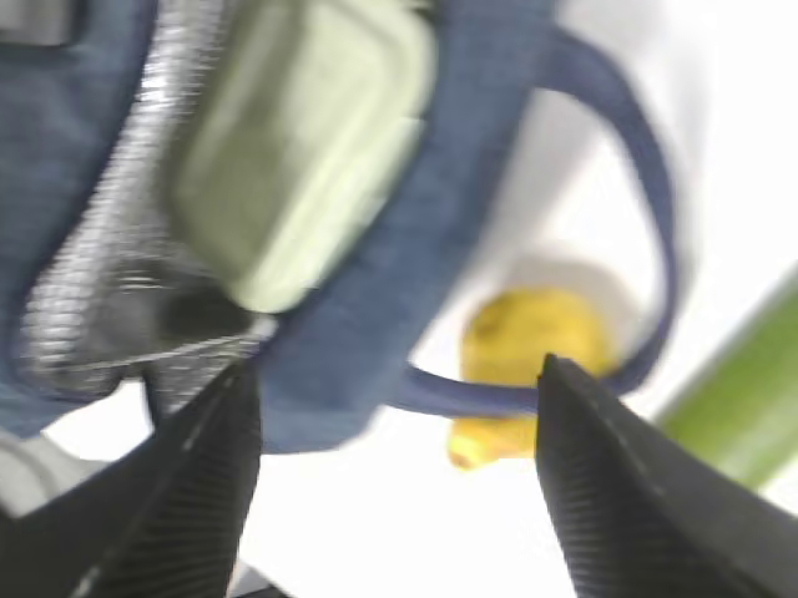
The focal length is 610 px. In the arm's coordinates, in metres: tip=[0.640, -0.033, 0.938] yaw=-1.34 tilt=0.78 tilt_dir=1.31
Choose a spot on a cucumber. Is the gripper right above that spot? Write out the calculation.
Cucumber: pixel (736, 417)
Going straight down, the gripper lands at: (660, 312)
Error right in the image ≈ 0.029 m
Error up in the image ≈ -0.037 m
Image right, in the arm's axes = (cos(yaw), sin(yaw)) = (cos(-1.34), sin(-1.34)) = (0.229, -0.973)
Image up, in the arm's axes = (-sin(yaw), cos(yaw)) = (0.973, 0.229)
Move = error right × image right + error up × image up = 0.029 × (0.229, -0.973) + (-0.037) × (0.973, 0.229) = (-0.029, -0.037) m
Goal = tip + move = (0.640, -0.033) + (-0.029, -0.037) = (0.611, -0.070) m
Length of the move = √((-0.029)² + (-0.037)²) = 0.047 m
Lined up (within 0.02 m)? 0.047 ≥ 0.02, so no
